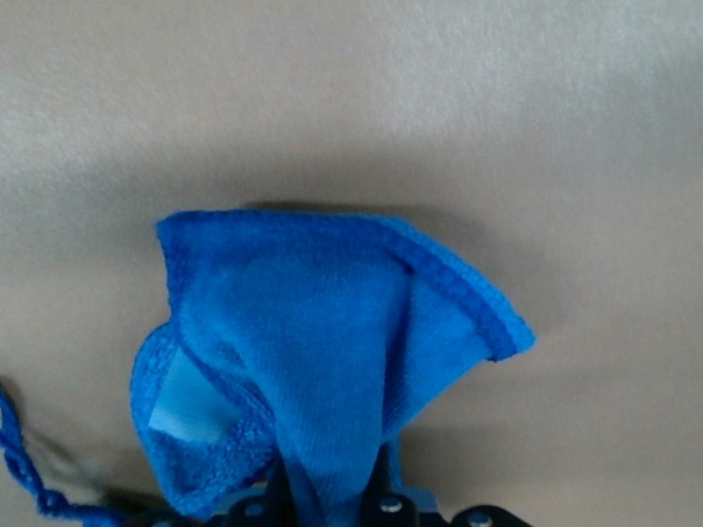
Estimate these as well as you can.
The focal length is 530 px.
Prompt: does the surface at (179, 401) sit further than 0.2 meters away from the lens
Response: No.

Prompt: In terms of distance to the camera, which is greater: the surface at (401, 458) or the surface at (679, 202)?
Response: The surface at (401, 458).

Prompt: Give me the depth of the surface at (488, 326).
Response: Approximately 0.134 meters.

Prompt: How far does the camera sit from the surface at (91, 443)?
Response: Approximately 0.169 meters.

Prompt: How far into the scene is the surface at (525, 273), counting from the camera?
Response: Approximately 0.141 meters.

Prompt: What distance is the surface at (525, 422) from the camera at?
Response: Approximately 0.152 meters.

